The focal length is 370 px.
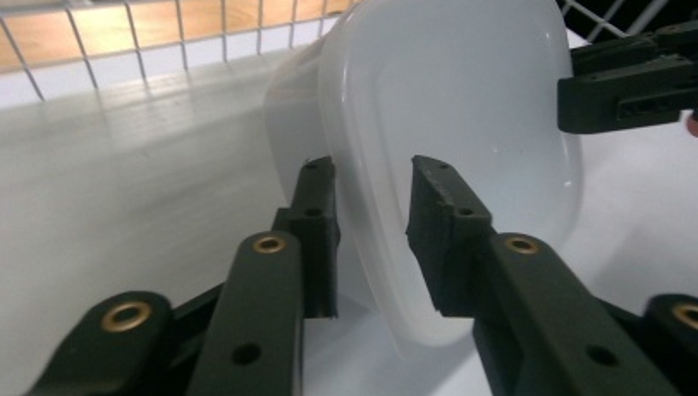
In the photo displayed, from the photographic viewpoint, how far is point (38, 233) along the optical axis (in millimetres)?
151

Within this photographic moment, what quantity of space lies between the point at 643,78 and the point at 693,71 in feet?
0.051

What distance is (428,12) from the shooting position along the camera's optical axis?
0.119 meters

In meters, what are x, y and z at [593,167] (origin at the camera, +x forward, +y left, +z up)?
(0.292, -0.193, 0.024)

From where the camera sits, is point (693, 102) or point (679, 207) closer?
point (693, 102)

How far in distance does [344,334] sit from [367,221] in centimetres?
8.2

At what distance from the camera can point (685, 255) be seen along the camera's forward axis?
0.836ft

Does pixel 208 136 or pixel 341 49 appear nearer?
pixel 341 49

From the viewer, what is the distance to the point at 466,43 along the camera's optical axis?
135 mm

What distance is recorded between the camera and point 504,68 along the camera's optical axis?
0.490 feet

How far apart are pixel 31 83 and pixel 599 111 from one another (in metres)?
0.278

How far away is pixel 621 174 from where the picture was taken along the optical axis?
29.6 cm

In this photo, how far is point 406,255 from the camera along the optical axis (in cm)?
12.0

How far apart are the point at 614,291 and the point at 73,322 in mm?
273

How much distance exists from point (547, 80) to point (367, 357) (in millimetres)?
145

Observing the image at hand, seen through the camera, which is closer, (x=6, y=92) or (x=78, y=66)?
(x=6, y=92)

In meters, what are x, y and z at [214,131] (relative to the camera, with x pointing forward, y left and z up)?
(0.207, 0.075, 0.037)

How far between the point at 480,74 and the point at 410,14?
0.044 meters

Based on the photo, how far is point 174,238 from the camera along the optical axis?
0.163m

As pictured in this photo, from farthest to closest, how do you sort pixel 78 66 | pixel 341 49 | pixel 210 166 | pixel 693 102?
1. pixel 78 66
2. pixel 210 166
3. pixel 693 102
4. pixel 341 49

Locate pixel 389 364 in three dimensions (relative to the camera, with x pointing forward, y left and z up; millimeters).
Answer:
(166, -18, -74)

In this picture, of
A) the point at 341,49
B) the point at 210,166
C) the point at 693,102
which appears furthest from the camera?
the point at 210,166

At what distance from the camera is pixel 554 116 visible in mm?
169
